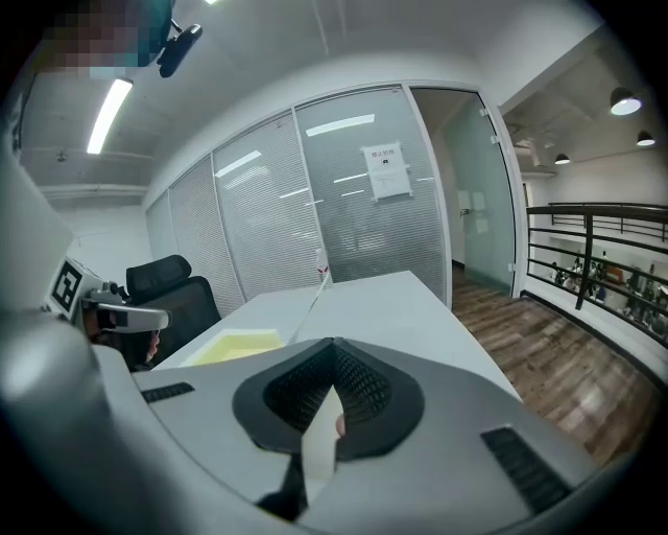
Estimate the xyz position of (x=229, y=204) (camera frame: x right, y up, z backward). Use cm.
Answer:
(-112.5, 63.1, -143.0)

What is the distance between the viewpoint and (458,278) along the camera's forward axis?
205.8cm

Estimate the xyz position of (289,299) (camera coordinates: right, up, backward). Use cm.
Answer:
(-24.7, -19.0, -82.0)

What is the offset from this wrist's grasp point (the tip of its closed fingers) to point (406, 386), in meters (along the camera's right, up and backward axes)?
(0.035, 0.005, 0.057)

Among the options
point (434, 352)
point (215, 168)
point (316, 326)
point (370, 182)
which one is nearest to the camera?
point (434, 352)

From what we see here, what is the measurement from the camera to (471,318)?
1222mm

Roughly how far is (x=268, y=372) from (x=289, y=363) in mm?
14

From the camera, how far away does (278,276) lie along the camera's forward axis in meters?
1.51

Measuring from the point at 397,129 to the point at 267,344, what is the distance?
1.67 m

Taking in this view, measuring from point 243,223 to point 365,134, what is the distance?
140.8 centimetres

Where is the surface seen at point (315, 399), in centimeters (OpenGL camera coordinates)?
(-1.2, -8.5, -8.1)

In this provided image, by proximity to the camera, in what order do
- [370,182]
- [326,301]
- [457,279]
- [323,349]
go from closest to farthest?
[323,349]
[326,301]
[370,182]
[457,279]

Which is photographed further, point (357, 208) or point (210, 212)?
point (210, 212)

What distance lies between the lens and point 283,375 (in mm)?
63

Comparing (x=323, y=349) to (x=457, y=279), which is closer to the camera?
(x=323, y=349)

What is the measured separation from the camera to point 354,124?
1095mm

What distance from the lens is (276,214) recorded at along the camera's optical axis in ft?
4.52

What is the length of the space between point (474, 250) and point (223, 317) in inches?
131.28

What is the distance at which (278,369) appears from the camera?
6.6cm

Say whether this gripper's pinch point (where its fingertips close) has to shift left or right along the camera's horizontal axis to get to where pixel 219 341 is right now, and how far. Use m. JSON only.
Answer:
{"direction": "left", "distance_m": 0.353}

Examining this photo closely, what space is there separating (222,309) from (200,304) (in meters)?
1.34

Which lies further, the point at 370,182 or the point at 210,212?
the point at 210,212

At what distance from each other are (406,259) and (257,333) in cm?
123.3

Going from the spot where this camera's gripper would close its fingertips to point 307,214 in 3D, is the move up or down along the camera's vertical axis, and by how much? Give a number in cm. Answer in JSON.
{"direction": "up", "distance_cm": 48.3}

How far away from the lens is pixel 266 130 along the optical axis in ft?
3.99

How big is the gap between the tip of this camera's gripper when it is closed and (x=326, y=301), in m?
0.61

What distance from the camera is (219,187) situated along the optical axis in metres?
1.41
